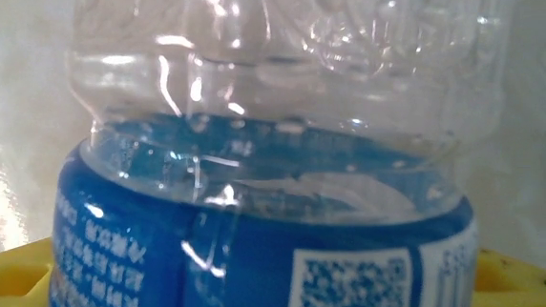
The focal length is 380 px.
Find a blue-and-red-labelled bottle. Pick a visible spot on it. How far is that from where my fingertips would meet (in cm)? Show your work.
Where the fingertips would meet: at (243, 242), depth ≈ 9.3 cm
Blue-and-red-labelled bottle: at (285, 53), depth ≈ 11.9 cm
Ahead = object depth - fingertip depth = 11.9 - 9.3 = 2.6 cm
Right of the fingertips ≈ 1.4 cm
Down from the fingertips ≈ -5.0 cm
Straight-line distance = √(ahead² + right² + down²) = √(2.6² + 1.4² + (-5.0)²) = 5.8 cm
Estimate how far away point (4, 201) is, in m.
0.11
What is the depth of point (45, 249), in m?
0.08
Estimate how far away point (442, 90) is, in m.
0.12
